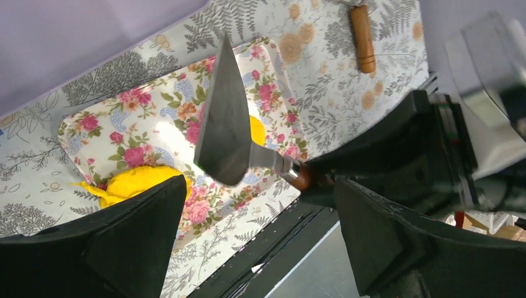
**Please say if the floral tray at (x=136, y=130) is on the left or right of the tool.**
Easy: left.

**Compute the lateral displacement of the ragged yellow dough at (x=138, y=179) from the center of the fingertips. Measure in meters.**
Roughly 0.15 m to the left for the ragged yellow dough at (x=138, y=179).

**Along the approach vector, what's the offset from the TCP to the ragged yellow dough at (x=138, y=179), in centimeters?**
Looks like 10 cm.

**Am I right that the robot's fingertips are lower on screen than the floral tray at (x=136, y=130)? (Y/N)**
Y.

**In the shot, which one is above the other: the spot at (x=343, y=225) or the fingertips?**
The fingertips appear above the spot at (x=343, y=225) in the shot.

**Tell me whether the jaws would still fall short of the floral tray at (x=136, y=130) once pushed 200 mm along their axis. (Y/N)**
N

